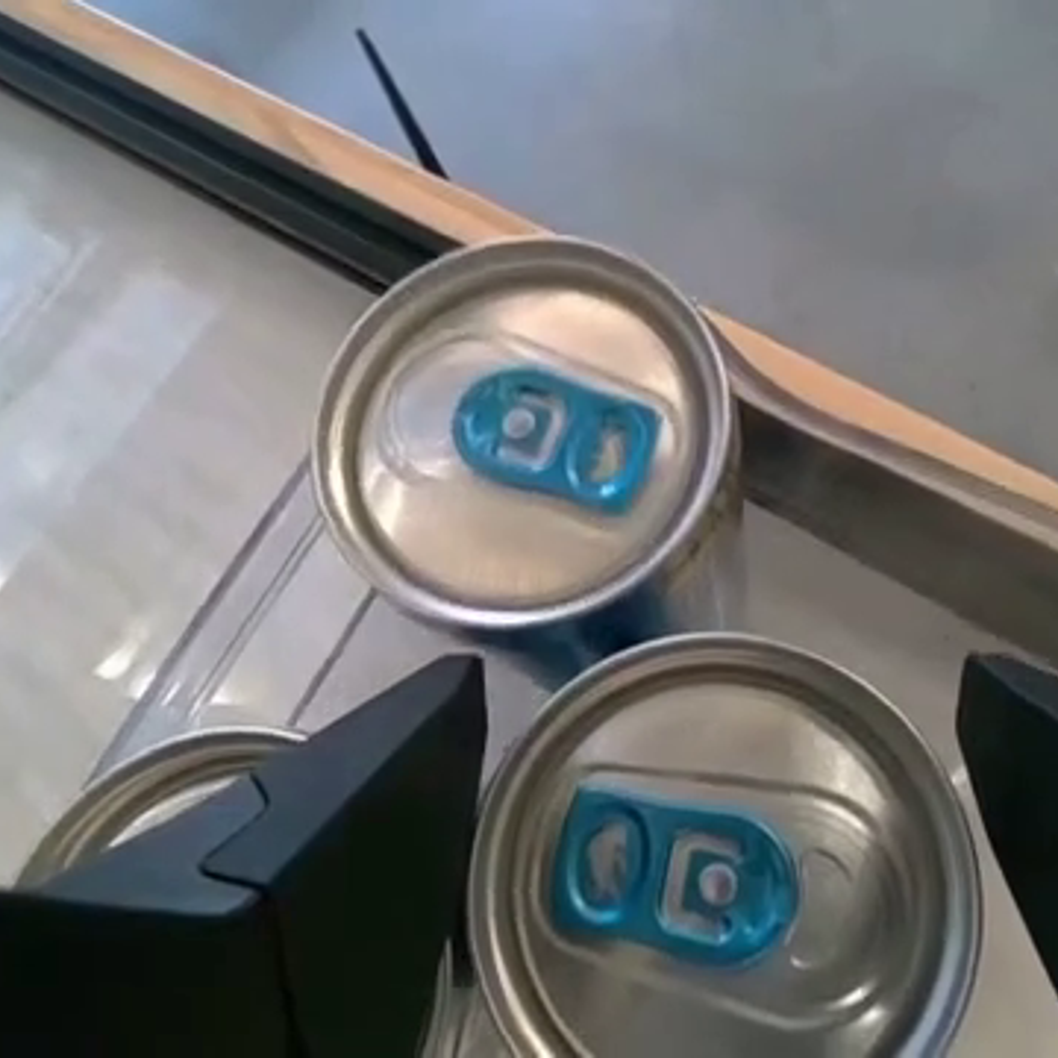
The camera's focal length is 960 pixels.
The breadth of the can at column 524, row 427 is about 49 mm.
